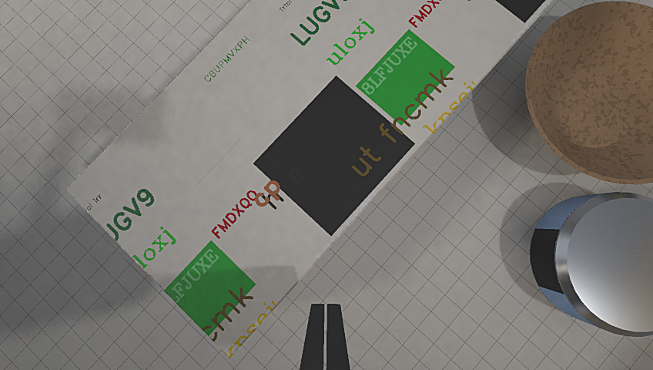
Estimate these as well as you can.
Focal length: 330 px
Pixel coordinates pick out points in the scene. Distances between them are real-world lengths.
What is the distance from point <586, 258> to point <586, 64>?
5.5 inches
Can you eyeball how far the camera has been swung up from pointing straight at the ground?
7°
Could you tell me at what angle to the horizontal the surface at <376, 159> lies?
0°
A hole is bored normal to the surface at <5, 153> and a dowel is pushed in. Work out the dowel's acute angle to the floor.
90°
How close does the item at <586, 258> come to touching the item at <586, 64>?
0.2 inches
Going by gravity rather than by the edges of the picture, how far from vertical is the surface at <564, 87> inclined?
90°
